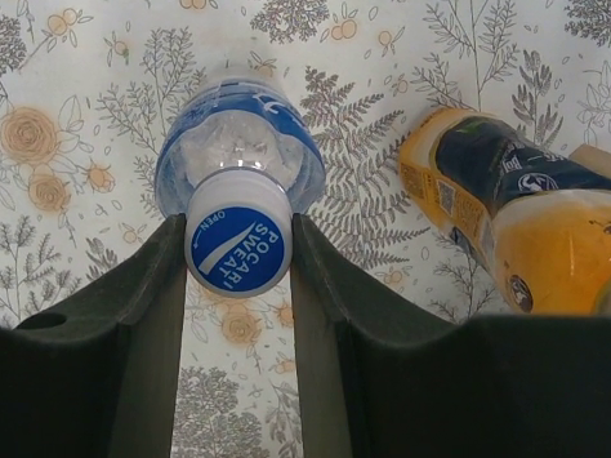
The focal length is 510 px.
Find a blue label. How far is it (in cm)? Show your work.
Location: (237, 244)
Endpoints: (197, 270), (279, 229)
Size in the image = sqrt((279 - 197)**2 + (270 - 229)**2) = 92 px
True size ~ 2.5 cm
Depth = focal length * true size / size in the image = 510 * 2.5 / 92 = 13.9 cm
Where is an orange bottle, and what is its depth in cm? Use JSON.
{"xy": [563, 238], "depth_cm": 17.6}
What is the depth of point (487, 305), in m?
0.379
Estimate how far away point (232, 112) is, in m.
0.171
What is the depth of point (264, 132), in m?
0.168
